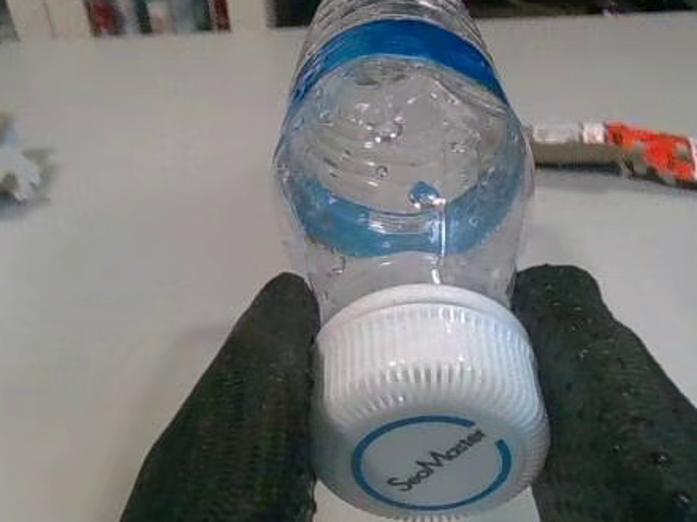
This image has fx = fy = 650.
Do you think the white cap at pixel (433, 423) or pixel (3, 484) is closer to the camera?

The white cap at pixel (433, 423)

How far off is pixel (26, 451) from whoever took this picture? No need to be exact.

19 cm

Depth ordering question: pixel (360, 30) in front of pixel (284, 321) relative to the camera? (Y/N)

N

